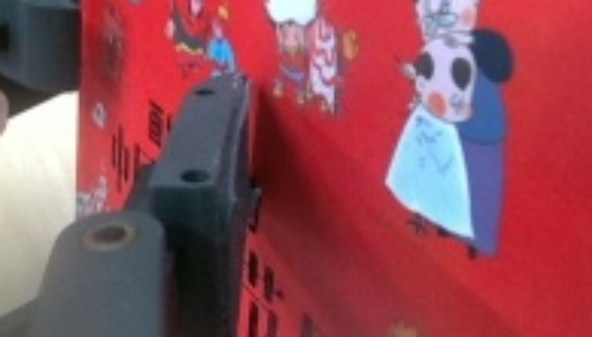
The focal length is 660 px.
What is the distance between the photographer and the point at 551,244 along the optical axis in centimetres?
6.5

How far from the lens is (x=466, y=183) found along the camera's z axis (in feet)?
0.24

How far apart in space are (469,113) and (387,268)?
2.4cm

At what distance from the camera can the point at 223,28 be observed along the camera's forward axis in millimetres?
119

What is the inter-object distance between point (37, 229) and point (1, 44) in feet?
0.94

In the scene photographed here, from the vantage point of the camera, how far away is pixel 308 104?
0.09 m

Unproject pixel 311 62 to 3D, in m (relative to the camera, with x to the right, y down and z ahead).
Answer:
(0.002, -0.015, 0.091)

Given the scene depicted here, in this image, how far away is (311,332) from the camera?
0.325ft

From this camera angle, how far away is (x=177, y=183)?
2.96 inches

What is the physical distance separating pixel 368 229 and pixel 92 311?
0.04 meters

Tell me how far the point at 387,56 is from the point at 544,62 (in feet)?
0.07

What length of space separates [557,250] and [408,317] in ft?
0.08

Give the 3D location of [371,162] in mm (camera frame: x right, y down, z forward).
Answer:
(10, -1, 84)

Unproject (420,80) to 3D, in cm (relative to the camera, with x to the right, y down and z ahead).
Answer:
(1.4, -1.0, 7.5)

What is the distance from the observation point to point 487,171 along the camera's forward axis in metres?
0.07

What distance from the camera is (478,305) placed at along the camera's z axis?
73 mm

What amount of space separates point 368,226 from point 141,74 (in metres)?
0.10

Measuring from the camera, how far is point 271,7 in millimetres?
98
